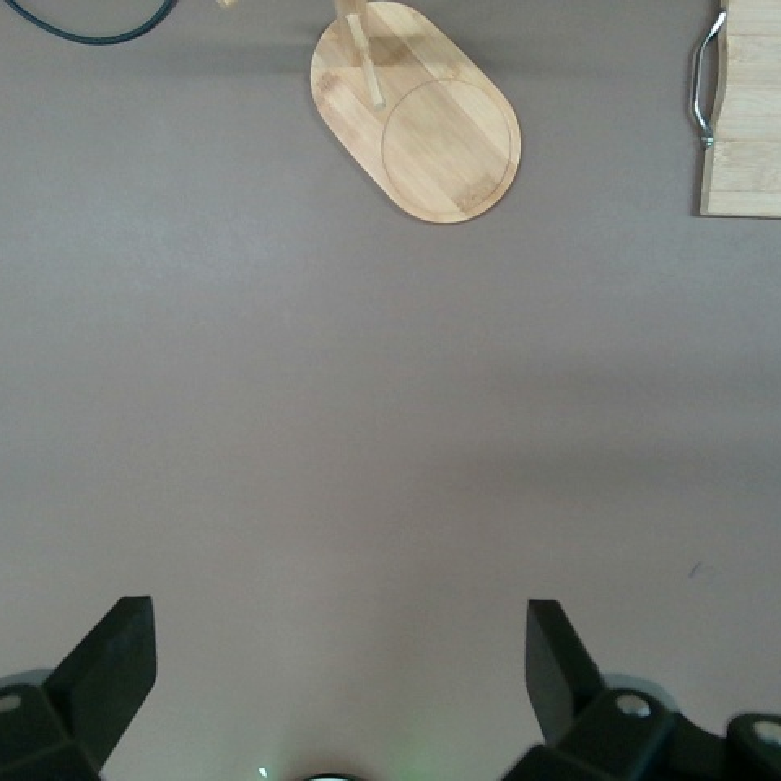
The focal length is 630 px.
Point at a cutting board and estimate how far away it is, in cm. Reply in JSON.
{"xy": [441, 147], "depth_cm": 58.0}
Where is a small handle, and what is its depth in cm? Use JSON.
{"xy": [705, 130], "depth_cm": 57.7}
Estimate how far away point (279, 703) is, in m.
0.68
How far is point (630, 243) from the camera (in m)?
0.60
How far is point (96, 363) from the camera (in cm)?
62.5
